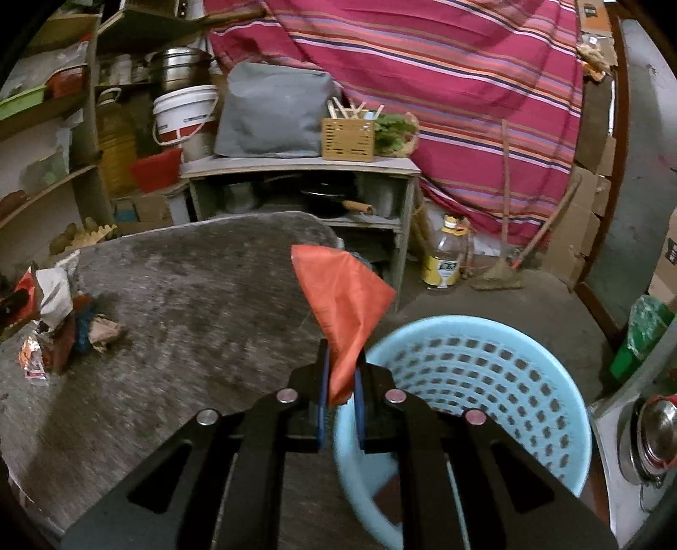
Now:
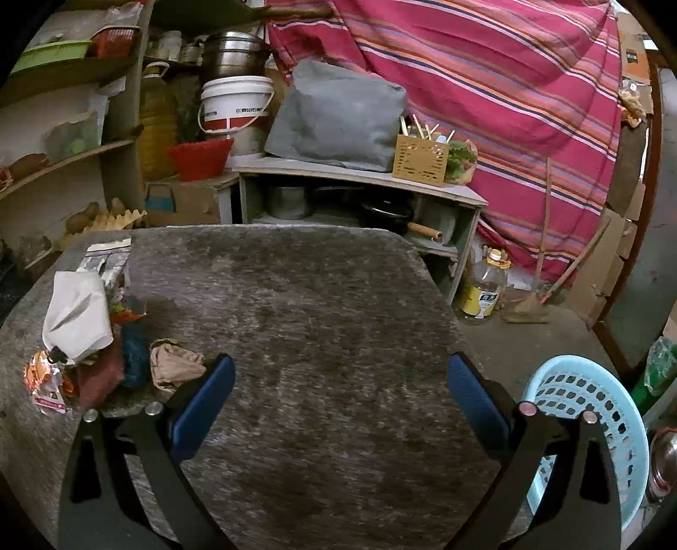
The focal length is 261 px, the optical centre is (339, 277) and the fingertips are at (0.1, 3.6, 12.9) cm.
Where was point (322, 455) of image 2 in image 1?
[171, 387]
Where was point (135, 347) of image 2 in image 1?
[85, 324]
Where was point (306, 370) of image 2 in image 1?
[182, 330]
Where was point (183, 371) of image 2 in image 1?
[103, 333]
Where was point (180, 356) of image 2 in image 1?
[106, 325]
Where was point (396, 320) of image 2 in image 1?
[261, 288]
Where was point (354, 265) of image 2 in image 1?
[249, 246]
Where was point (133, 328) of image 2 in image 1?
[88, 314]
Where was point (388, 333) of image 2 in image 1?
[248, 299]
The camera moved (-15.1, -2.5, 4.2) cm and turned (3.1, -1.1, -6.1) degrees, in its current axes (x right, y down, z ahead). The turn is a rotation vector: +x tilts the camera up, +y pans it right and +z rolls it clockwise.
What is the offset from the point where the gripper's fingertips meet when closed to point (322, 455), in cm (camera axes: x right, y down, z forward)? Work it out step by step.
Match in image 1: (171, 387)
Lens distortion: too large to triangulate
Estimated depth ≈ 14.7 cm
Right of the camera ≈ -1.2 cm
Down from the camera ≈ 12.1 cm
Offset = (right, down, depth) - fingertips = (-1.2, 12.1, 14.7) - (0.1, 3.6, 12.9) = (-1.3, 8.5, 1.8) cm
Between the fingers? no
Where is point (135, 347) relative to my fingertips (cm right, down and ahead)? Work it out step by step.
Match in image 1: (85, 324)
Lens distortion: too large to triangulate
Estimated depth ≈ 16.9 cm
Right of the camera ≈ -17.8 cm
Down from the camera ≈ 6.1 cm
Offset = (right, down, depth) - fingertips = (-17.8, 6.1, 16.9) - (0.1, 3.6, 12.9) = (-17.9, 2.5, 4.0) cm
Between the fingers? no
